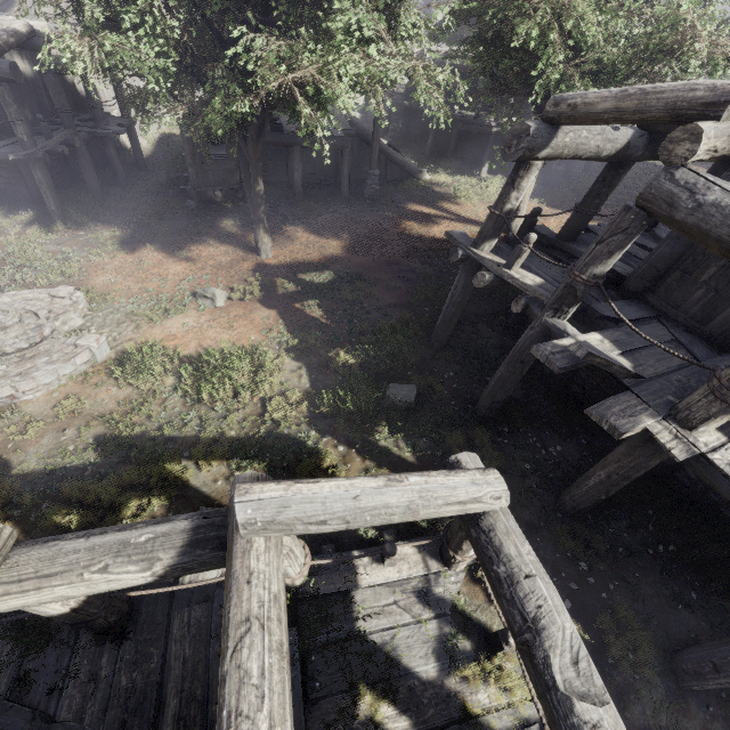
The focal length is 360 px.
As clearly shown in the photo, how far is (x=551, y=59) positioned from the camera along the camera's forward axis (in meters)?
7.24

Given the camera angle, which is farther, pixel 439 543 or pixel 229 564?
pixel 439 543

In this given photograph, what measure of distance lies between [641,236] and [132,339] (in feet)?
43.1

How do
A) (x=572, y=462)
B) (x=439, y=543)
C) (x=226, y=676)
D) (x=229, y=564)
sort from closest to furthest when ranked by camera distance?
(x=226, y=676) → (x=229, y=564) → (x=439, y=543) → (x=572, y=462)

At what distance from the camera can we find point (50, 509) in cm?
577

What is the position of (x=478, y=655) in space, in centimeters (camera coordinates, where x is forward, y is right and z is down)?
(480, 149, 382)

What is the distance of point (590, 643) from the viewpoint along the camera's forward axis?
16.4 feet

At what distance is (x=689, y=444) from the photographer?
4332 millimetres

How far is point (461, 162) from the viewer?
2227 cm

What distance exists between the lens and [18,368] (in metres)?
7.79

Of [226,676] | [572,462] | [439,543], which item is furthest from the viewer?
[572,462]

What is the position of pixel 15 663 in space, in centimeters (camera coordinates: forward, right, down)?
(425, -407, 348)

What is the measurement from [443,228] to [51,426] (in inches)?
570

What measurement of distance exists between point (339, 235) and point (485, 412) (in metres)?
9.74

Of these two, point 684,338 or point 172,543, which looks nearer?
point 172,543

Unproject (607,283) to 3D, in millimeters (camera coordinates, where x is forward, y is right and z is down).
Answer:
(7141, 4742, -1595)

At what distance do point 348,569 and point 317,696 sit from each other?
1368 millimetres

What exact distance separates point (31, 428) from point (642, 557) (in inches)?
432

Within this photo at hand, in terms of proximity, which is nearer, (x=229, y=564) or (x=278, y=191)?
(x=229, y=564)

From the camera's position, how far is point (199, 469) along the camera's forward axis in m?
6.71

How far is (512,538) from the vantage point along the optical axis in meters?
3.50

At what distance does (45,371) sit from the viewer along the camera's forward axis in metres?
7.61

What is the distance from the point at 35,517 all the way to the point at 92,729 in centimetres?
347
